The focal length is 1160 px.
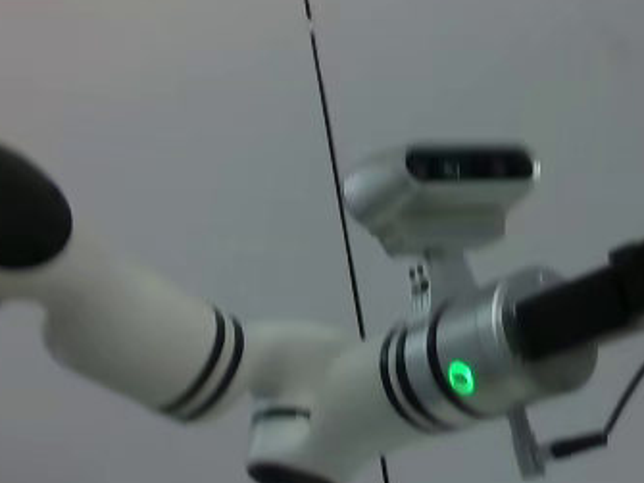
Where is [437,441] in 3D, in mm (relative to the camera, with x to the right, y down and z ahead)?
(90, 158, 910)

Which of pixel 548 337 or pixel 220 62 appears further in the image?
pixel 220 62

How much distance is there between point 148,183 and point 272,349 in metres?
0.339

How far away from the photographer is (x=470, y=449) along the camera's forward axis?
912mm

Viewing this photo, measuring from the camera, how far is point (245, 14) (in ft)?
2.962

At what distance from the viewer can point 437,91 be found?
0.915 meters

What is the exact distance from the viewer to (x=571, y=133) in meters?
0.923

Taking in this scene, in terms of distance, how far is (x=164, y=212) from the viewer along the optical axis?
35.24 inches

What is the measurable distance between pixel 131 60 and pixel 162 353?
1.286 feet

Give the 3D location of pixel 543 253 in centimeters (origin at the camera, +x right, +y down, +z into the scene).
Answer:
(17.7, 0.9, 91.9)

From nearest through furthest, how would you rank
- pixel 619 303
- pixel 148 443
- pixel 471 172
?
pixel 619 303
pixel 471 172
pixel 148 443

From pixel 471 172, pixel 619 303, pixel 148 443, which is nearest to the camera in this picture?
pixel 619 303

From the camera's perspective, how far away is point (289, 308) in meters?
0.901

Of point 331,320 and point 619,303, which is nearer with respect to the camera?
point 619,303

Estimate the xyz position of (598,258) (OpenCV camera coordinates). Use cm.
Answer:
(22.3, 1.4, 92.3)

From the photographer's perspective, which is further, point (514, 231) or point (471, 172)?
point (514, 231)

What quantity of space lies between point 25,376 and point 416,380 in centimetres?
44.6

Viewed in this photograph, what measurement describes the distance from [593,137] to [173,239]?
0.340m

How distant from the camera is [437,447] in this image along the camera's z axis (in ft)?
2.985

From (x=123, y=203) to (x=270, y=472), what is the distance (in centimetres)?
35.3

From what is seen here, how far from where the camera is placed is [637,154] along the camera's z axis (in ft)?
3.041

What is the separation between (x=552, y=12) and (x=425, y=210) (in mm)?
460

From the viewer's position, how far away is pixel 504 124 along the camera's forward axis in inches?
36.18
